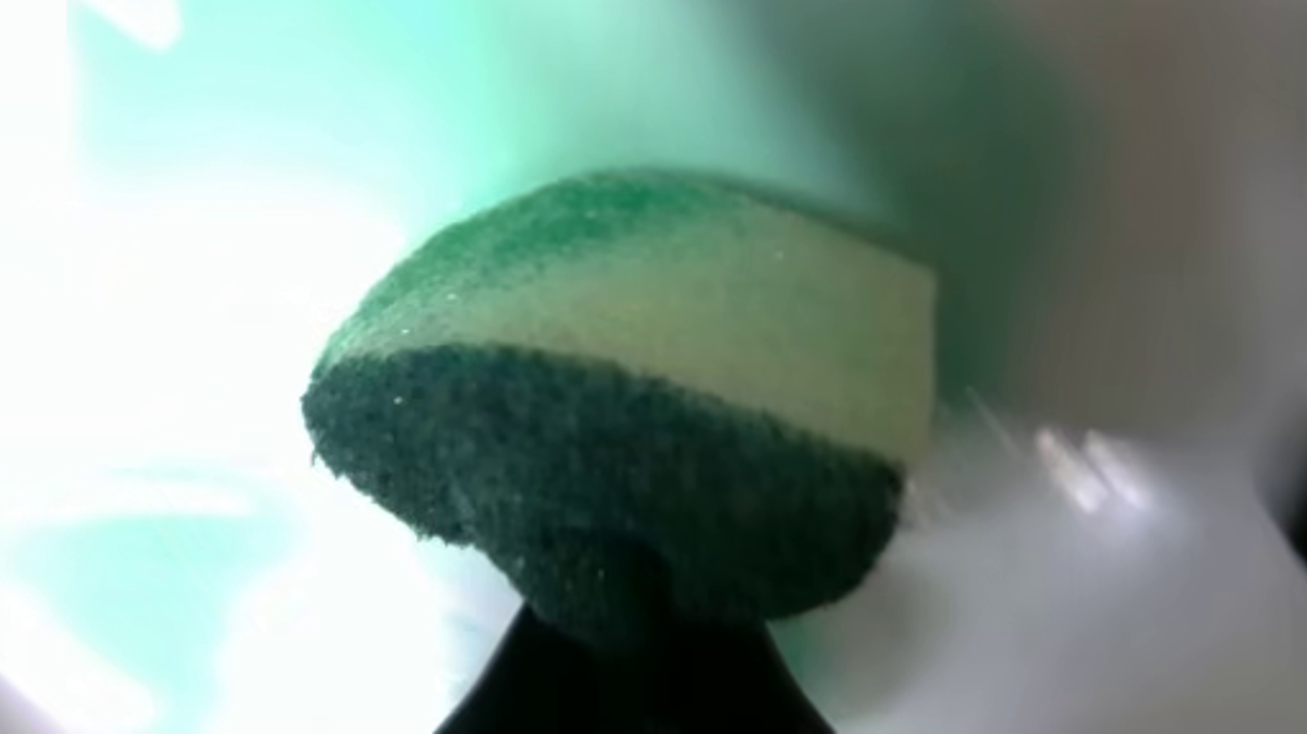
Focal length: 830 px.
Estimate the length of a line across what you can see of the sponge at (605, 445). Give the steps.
True size ≈ 4.2 cm
Endpoints: (535, 609), (719, 184)
Apparent size = √((719 - 535)² + (609 - 184)²) = 463 px
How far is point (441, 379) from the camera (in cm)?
7.1
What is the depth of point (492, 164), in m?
0.078
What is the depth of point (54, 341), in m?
0.079
